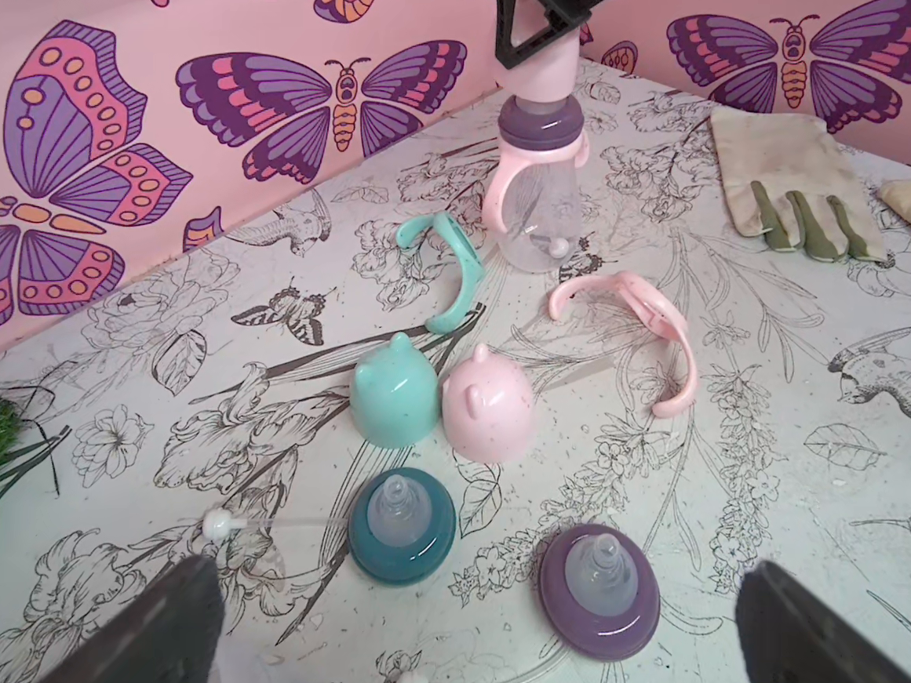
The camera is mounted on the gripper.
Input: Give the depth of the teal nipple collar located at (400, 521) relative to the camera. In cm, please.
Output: It's 31.6 centimetres away.
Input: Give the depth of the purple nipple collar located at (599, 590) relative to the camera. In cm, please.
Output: It's 28.4 centimetres away.
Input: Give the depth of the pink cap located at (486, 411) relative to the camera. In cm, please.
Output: It's 35.0 centimetres away.
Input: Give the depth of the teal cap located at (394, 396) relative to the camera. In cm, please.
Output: It's 36.1 centimetres away.
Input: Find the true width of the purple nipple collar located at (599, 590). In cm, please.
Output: roughly 6.2 centimetres
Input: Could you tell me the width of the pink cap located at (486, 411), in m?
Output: Close to 0.063 metres.
